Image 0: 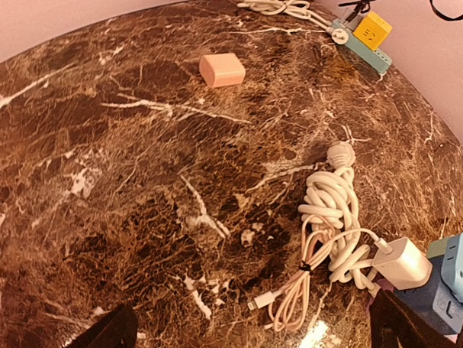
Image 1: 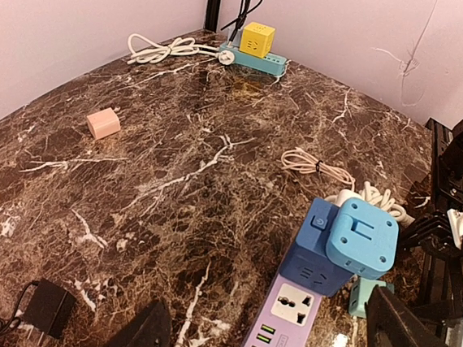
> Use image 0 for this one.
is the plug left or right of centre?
Right.
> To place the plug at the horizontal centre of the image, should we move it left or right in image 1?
Right.
